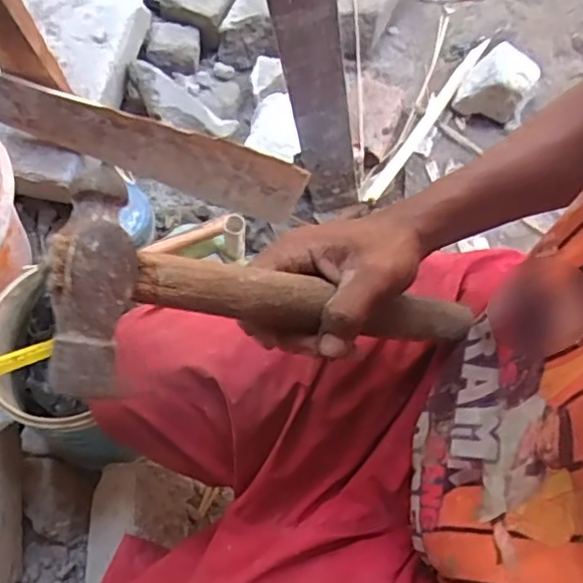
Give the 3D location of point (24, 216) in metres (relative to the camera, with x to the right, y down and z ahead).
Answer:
(-0.375, -0.106, 0.873)

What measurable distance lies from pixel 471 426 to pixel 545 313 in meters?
0.101

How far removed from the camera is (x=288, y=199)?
824 millimetres

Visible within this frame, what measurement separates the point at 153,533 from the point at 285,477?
0.722 feet

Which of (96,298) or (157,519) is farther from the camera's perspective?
(157,519)

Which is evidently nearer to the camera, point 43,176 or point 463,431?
point 463,431

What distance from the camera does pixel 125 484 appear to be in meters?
0.639

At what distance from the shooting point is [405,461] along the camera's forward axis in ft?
1.614

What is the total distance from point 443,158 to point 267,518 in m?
0.610

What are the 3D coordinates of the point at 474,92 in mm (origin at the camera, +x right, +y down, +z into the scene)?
(245, -269, 936)

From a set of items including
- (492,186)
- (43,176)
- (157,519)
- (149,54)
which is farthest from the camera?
(149,54)

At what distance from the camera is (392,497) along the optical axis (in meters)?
0.508

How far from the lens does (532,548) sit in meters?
0.319

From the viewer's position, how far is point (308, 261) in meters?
0.379

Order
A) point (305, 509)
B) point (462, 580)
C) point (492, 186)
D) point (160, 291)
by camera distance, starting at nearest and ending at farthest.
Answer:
point (160, 291) < point (462, 580) < point (492, 186) < point (305, 509)

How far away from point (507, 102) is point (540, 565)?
29.87 inches

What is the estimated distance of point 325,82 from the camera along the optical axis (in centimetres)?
67.3

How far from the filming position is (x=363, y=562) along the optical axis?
496mm

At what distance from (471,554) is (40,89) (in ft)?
2.254

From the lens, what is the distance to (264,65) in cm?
95.0

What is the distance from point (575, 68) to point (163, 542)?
2.875 ft

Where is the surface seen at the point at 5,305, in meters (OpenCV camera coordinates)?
(-0.295, 0.014, 0.632)

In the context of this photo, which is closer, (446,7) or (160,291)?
(160,291)
